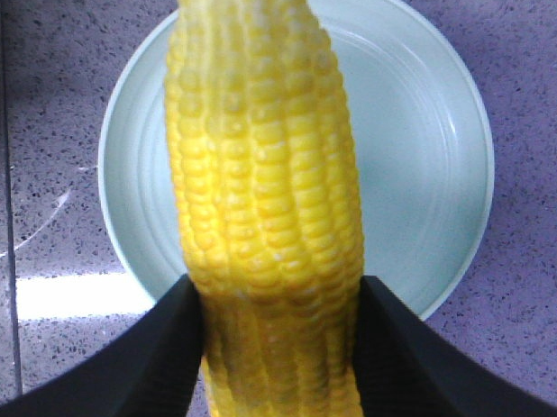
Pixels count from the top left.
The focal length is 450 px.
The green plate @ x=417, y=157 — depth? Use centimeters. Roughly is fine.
24
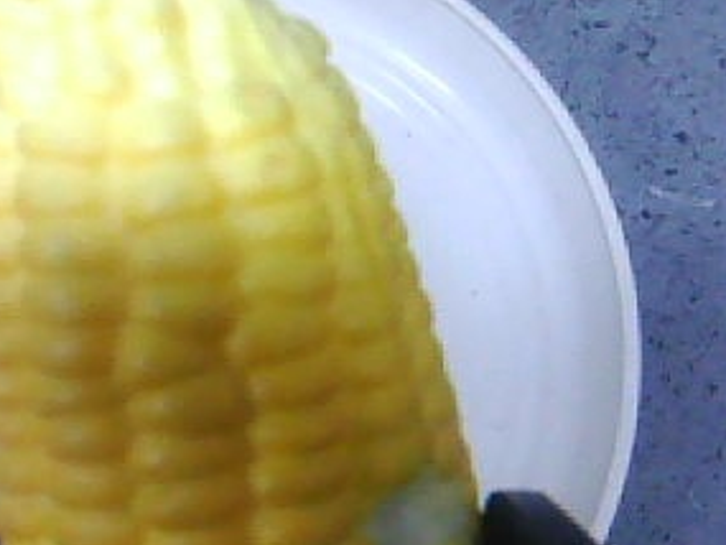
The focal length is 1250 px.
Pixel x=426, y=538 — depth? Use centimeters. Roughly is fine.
10
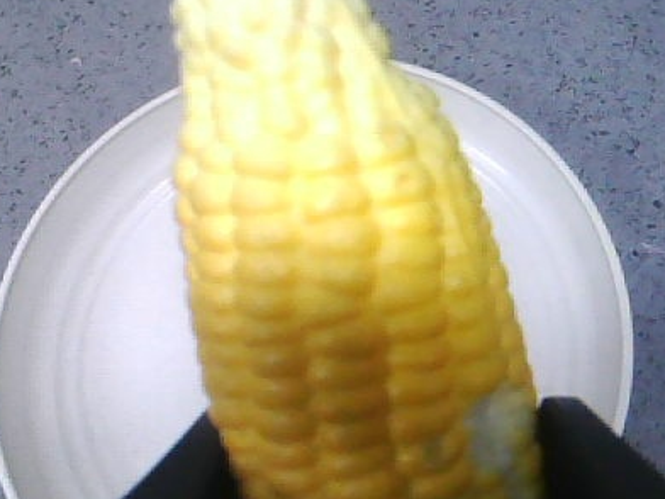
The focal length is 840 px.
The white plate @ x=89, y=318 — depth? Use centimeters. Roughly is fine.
27
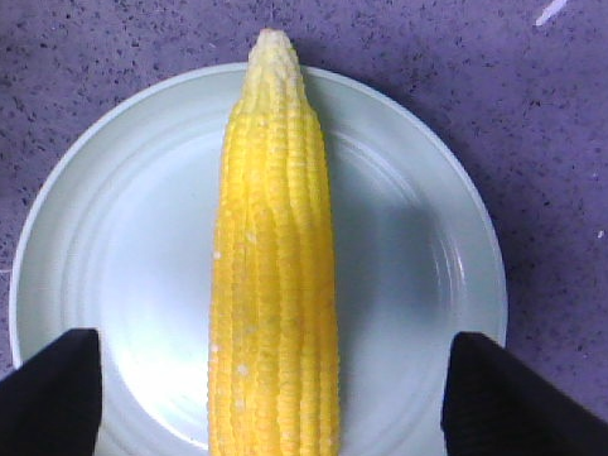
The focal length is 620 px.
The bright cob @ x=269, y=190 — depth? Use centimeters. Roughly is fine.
22
